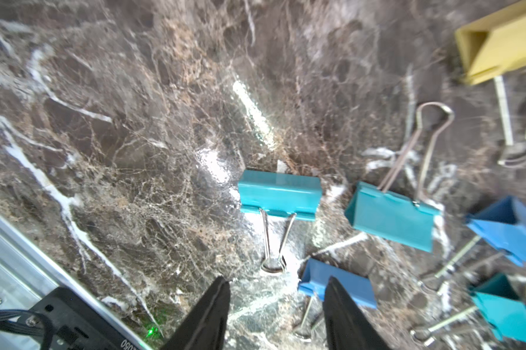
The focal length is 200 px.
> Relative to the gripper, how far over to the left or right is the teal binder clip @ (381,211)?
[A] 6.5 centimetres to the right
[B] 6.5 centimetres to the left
A
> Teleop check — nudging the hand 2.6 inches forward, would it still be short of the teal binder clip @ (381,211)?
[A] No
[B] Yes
A
